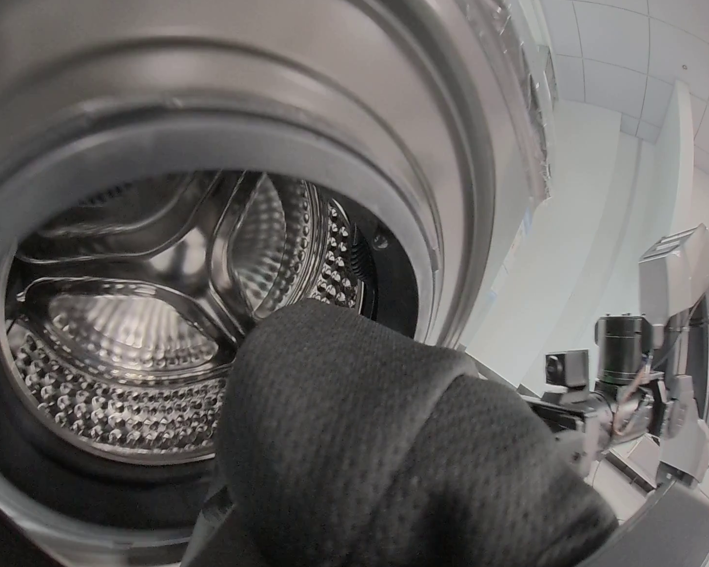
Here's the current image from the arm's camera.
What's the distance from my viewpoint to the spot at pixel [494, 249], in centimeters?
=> 23 centimetres
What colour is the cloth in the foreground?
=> The cloth is dark grey, close to black.
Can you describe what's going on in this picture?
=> A dark piece of fabric is held in front of the open door of a front-loading washer or dryer with a shiny metal drum, with part of a robot arm visible on the right.
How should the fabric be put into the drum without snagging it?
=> Push it gently through the opening, clear of the rim.
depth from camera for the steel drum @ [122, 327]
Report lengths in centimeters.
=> 27 centimetres
